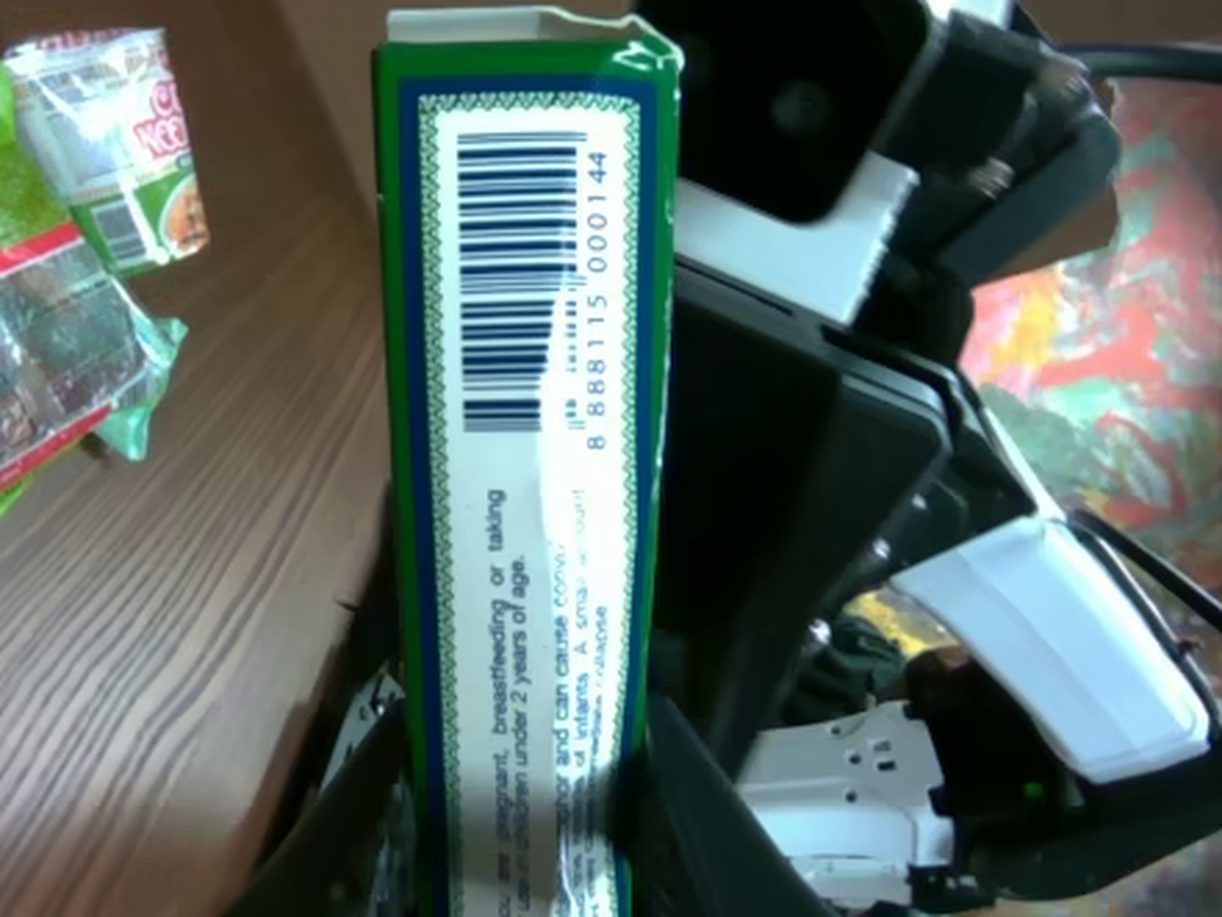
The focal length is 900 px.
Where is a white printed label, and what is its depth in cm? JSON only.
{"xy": [536, 187], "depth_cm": 6.6}
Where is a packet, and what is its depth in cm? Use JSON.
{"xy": [98, 101], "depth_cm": 40.4}
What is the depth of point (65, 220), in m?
0.379
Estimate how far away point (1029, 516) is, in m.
0.267
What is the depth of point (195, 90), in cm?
61.8
